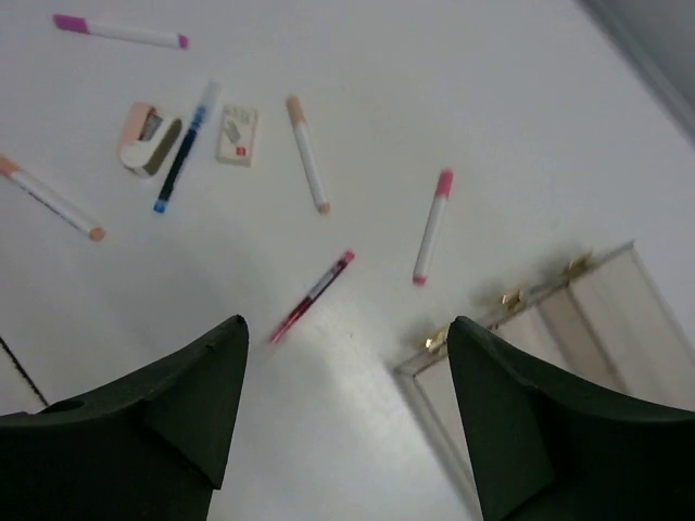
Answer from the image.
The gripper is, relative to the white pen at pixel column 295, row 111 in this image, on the right.
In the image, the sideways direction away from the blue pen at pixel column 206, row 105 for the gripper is right.
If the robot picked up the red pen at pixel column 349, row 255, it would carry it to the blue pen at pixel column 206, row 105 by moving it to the left in the frame.
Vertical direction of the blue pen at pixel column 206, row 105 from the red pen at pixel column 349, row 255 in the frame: up
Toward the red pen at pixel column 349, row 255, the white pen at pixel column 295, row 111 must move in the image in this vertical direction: down.
